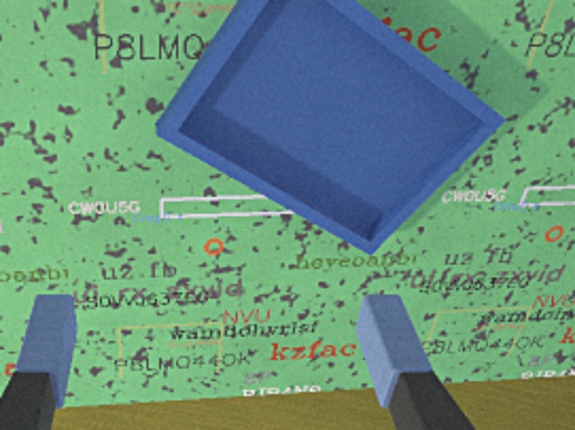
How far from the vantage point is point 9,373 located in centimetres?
28.5

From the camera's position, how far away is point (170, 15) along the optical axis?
211 mm

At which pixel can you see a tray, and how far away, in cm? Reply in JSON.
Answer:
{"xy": [323, 106], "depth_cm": 24.4}

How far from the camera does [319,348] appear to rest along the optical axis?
327mm

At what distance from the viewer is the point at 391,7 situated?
0.232m

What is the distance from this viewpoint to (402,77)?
246 millimetres

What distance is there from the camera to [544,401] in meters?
0.403

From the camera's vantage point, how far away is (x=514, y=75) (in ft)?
0.859
